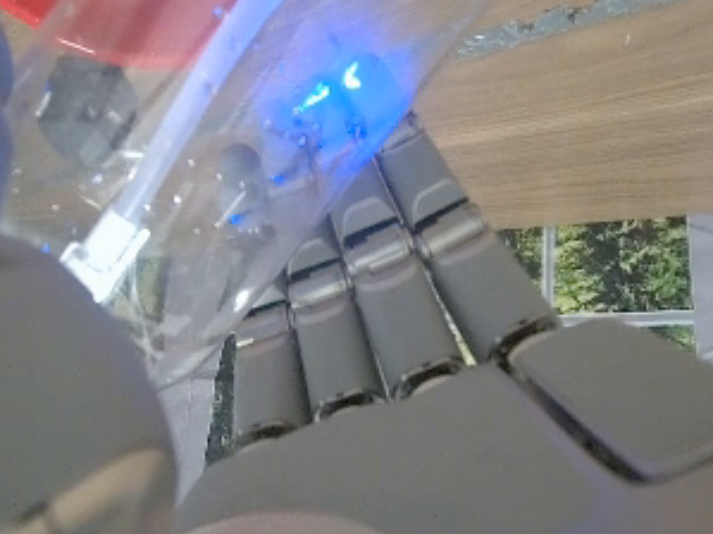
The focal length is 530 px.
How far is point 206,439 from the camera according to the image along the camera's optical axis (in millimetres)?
719

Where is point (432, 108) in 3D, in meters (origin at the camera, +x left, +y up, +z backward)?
(-0.055, 0.106, -0.398)

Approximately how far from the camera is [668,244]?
0.495 m

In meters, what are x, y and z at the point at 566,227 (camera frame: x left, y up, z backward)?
(-0.208, 0.035, -0.547)

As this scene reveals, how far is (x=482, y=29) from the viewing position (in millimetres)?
320

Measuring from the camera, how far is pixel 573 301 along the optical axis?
522mm

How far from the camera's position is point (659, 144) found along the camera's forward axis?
0.403 meters

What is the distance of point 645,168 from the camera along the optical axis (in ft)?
1.416

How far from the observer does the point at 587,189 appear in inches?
18.73

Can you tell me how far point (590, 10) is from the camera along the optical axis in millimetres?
300

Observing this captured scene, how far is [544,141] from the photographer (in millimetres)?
419
